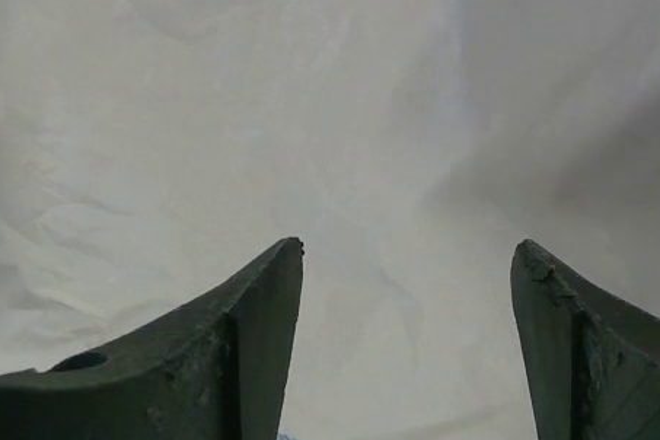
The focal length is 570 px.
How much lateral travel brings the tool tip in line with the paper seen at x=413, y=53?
0.3 centimeters right.
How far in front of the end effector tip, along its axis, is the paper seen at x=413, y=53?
Approximately 6.4 centimeters.
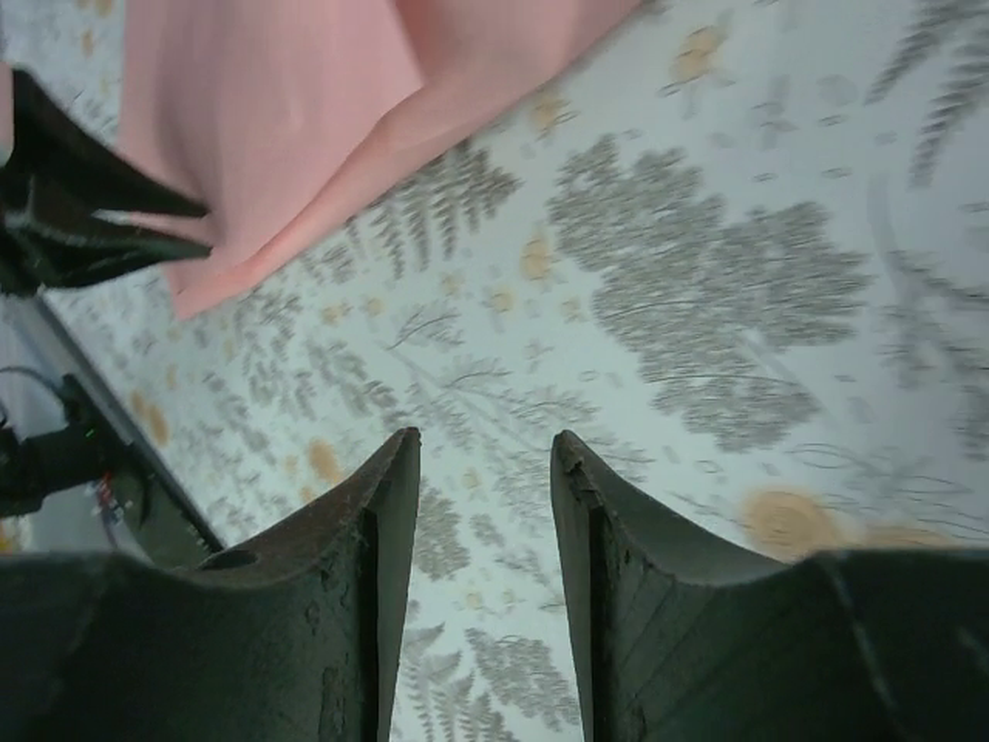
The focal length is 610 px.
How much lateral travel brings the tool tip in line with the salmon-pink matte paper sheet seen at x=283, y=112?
11.0 centimeters left.
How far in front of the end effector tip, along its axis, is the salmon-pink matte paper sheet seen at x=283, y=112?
Approximately 24.3 centimeters.
